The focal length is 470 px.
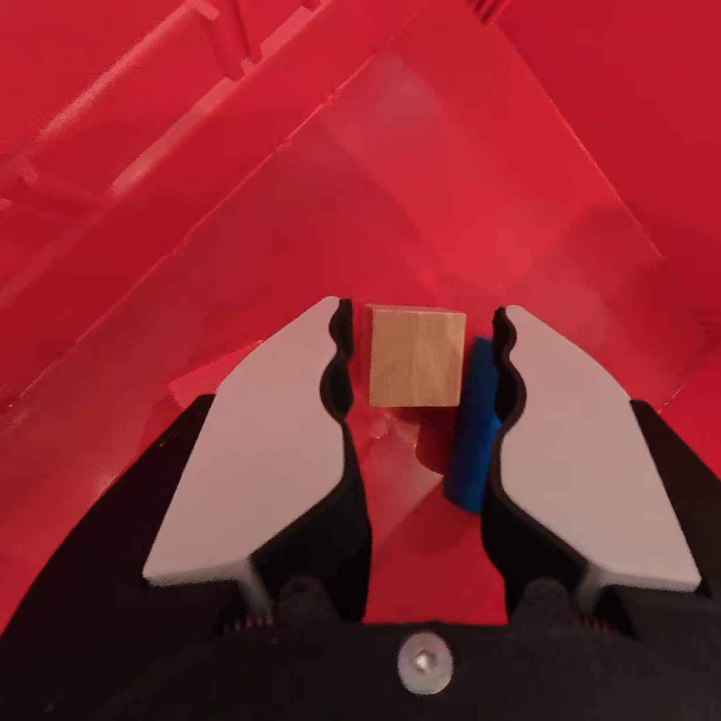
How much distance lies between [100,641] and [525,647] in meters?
0.05

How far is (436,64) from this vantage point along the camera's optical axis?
0.504 feet

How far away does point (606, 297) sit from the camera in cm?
17.7

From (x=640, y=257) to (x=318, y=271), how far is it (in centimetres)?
13.0

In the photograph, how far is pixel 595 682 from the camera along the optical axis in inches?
1.83

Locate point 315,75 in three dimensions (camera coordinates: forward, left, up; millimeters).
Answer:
(131, 12, 81)

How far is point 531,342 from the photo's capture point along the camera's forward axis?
104mm

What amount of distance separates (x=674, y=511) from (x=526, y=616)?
0.099 feet

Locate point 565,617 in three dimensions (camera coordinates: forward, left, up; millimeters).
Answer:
(55, -25, -31)

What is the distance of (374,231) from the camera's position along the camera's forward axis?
0.16 metres

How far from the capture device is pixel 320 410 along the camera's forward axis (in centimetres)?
8.9

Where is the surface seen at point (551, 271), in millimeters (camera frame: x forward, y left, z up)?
(173, -76, 36)

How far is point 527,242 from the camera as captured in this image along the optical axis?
169 mm

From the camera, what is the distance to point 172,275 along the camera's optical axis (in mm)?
159

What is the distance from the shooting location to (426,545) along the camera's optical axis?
0.622ft
